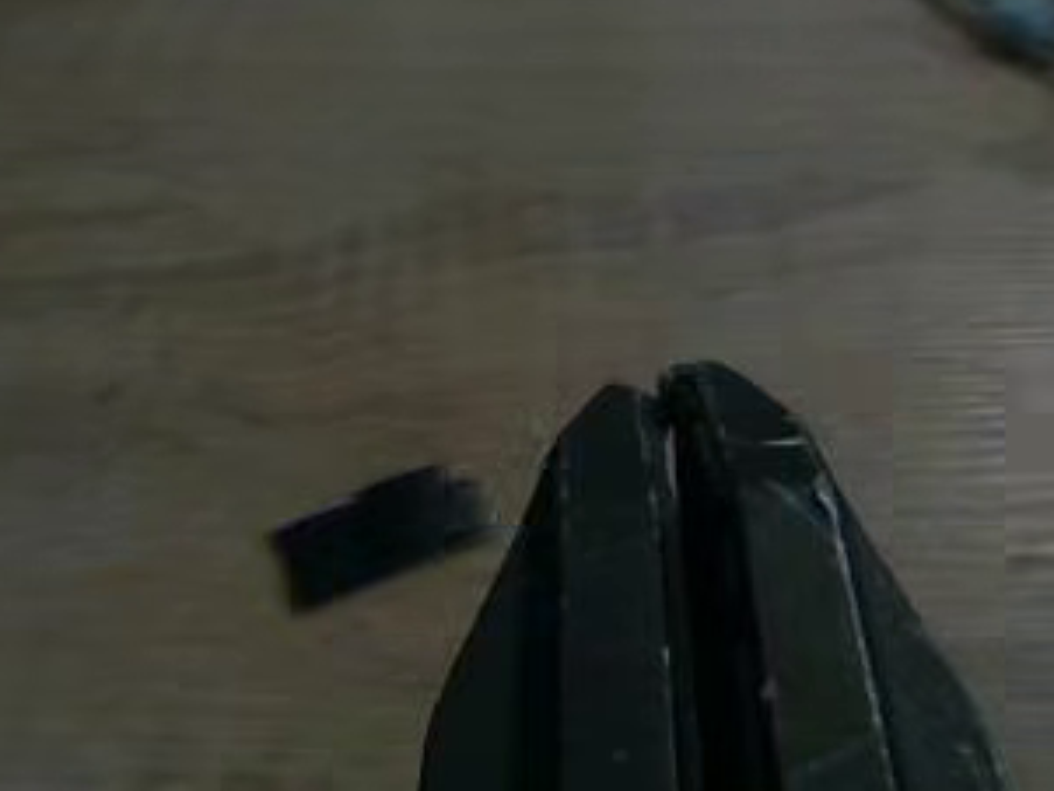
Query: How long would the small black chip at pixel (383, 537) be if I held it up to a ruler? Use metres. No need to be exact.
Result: 0.04 metres
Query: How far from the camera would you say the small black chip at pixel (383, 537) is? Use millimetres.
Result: 237 millimetres
